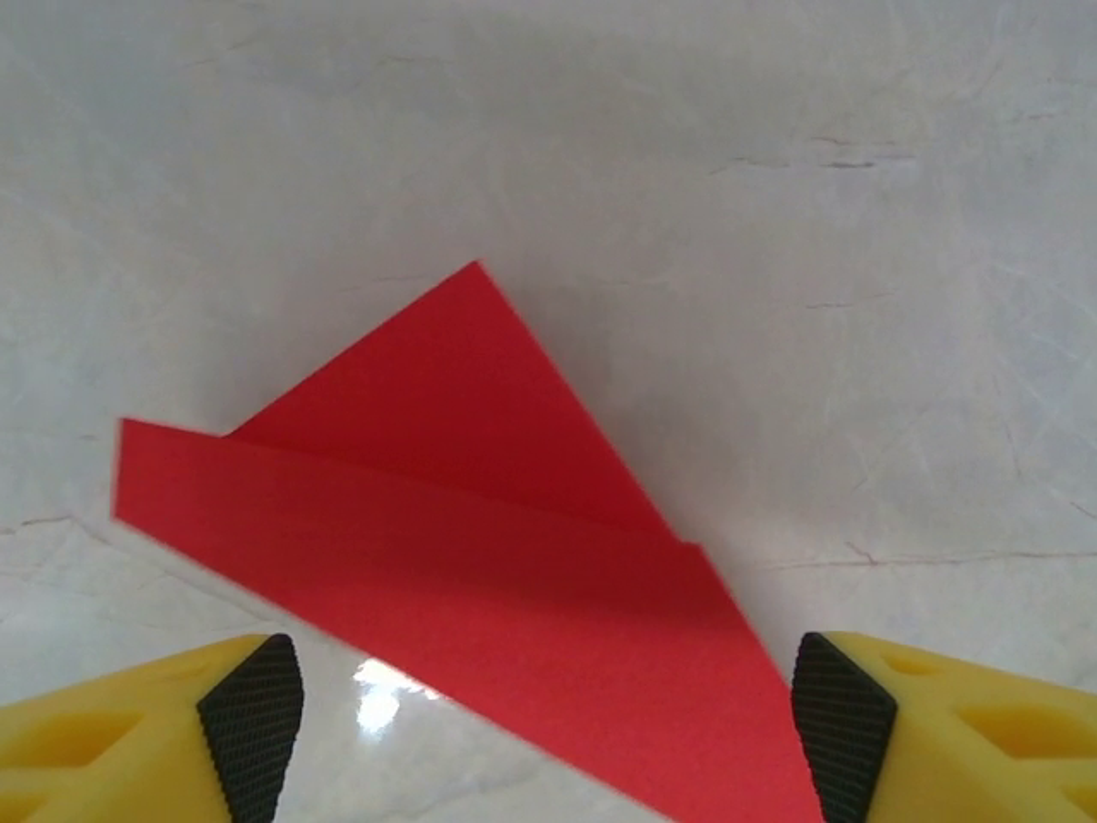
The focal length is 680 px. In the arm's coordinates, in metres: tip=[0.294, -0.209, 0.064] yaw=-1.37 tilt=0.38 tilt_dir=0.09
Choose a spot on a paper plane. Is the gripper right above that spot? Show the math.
Paper plane: pixel (463, 515)
Spot straight below the gripper: (535, 583)
Error right in the image: about -0.014 m
Error up in the image: about 0.013 m
Image right, in the arm's axes = (cos(yaw), sin(yaw)) = (cos(-1.37), sin(-1.37)) = (0.199, -0.980)
Image up, in the arm's axes = (-sin(yaw), cos(yaw)) = (0.980, 0.199)
Move = error right * image right + error up * image up = -0.014 * (0.199, -0.980) + 0.013 * (0.980, 0.199) = (0.010, 0.016) m
Goal = tip + move = (0.294, -0.209) + (0.010, 0.016) = (0.304, -0.193) m
Length of the move = sqrt(0.010^2 + 0.016^2) = 0.019 m
Lined up (within 0.02 m)? 0.019 < 0.02, so yes
